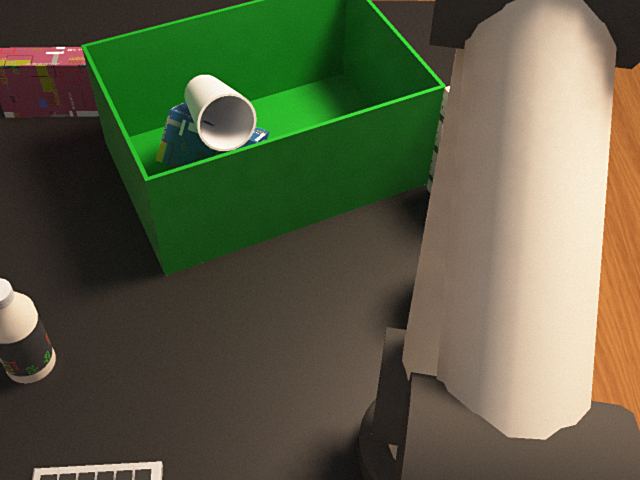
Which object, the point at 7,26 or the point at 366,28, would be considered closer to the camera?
the point at 366,28

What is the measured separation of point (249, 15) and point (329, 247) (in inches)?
13.28

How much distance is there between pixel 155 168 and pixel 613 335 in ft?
4.51

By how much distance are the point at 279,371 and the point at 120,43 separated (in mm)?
469

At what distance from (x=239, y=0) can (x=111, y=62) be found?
1.293 ft

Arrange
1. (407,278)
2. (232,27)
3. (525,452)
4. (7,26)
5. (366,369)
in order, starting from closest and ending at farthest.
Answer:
(525,452) < (366,369) < (407,278) < (232,27) < (7,26)

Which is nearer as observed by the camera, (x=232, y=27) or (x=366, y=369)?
(x=366, y=369)

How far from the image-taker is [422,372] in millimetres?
690

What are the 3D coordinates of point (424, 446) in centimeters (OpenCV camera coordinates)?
(5.1, 10.1, 39.8)

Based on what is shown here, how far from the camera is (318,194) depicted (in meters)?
1.03

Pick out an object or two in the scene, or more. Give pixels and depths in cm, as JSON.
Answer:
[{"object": "box", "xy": [45, 83], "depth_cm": 113.9}]

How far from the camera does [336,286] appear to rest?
1003 millimetres

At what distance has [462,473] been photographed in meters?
0.39

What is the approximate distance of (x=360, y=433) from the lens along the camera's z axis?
2.766 feet

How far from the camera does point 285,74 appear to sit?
120.7cm

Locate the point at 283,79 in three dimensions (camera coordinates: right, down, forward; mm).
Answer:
(-55, -240, 1212)

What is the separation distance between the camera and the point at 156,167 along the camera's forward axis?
1123 mm

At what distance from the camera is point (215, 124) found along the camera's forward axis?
3.364ft
